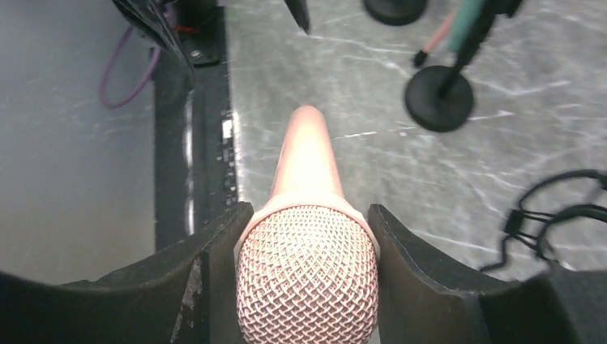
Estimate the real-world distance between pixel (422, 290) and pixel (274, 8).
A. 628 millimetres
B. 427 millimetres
A

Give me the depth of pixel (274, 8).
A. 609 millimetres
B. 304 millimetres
A

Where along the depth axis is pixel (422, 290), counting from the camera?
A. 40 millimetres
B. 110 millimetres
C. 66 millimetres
C

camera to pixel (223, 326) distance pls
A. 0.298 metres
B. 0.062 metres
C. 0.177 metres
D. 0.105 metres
D

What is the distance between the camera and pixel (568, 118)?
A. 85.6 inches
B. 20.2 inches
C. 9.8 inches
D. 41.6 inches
B

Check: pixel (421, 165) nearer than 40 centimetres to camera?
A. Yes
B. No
B

